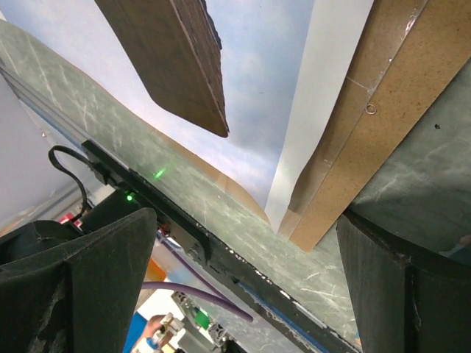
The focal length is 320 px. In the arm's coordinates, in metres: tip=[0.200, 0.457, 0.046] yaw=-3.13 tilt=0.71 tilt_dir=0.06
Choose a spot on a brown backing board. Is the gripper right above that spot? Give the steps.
Brown backing board: pixel (455, 23)
Where the gripper would land: (282, 180)
Error right in the image ≈ 0.043 m
Error up in the image ≈ 0.093 m
Image right, in the arm's axes = (cos(yaw), sin(yaw)) = (cos(-3.13), sin(-3.13)) = (-1.000, -0.012)
Image up, in the arm's axes = (-sin(yaw), cos(yaw)) = (0.012, -1.000)
Move = error right × image right + error up × image up = 0.043 × (-1.000, -0.012) + 0.093 × (0.012, -1.000) = (-0.042, -0.094) m
Target = tip + move = (0.200, 0.457) + (-0.042, -0.094) = (0.158, 0.363) m
Length of the move = √((-0.042)² + (-0.094)²) = 0.103 m
Lined up (within 0.02 m)? 0.103 ≥ 0.02, so no
